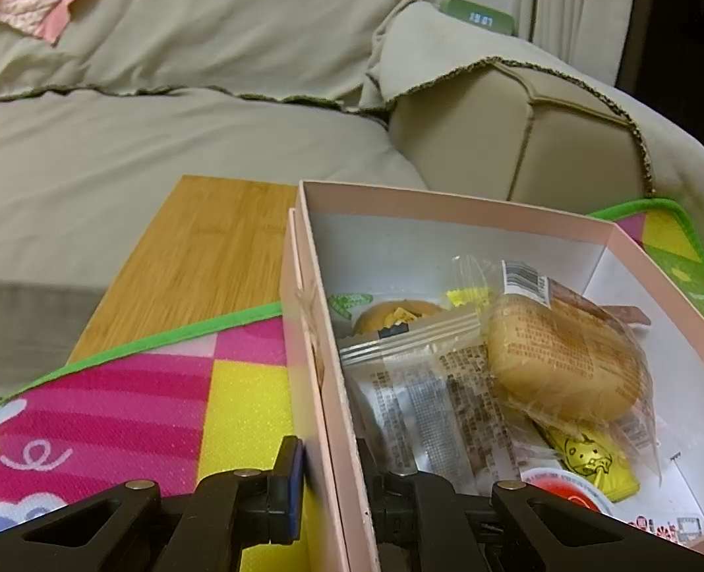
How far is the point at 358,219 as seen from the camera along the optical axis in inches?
9.40

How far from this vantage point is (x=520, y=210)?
0.821 feet

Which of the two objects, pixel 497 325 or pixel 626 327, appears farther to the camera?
pixel 626 327

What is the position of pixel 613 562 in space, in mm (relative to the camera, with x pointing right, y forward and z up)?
(40, 58, -40)

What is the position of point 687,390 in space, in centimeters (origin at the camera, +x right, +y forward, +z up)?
(16.5, 19.7, -4.6)

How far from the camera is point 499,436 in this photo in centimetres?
14.8

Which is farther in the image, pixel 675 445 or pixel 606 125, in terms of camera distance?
pixel 606 125

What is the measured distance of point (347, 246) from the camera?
0.24 m

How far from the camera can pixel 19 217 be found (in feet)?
1.43

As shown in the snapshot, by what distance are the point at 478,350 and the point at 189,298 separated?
16.1cm

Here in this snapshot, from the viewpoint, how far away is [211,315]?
0.817 feet

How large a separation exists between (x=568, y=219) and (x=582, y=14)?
0.66m

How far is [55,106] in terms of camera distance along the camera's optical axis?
707 millimetres

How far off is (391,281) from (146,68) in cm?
81.7

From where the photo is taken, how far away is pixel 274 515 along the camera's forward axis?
0.09 metres

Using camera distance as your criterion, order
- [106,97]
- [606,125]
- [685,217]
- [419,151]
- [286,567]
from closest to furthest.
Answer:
1. [286,567]
2. [606,125]
3. [685,217]
4. [419,151]
5. [106,97]

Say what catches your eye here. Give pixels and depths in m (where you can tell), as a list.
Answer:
- small yellow sachet (586, 454): 0.183 m
- clear printed packet (425, 404)
- red-and-white round lid (560, 487)
- beige covered sofa (56, 180): 0.490 m
- open pink cardboard box (681, 364): 0.204 m

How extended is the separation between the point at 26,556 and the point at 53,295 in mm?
407
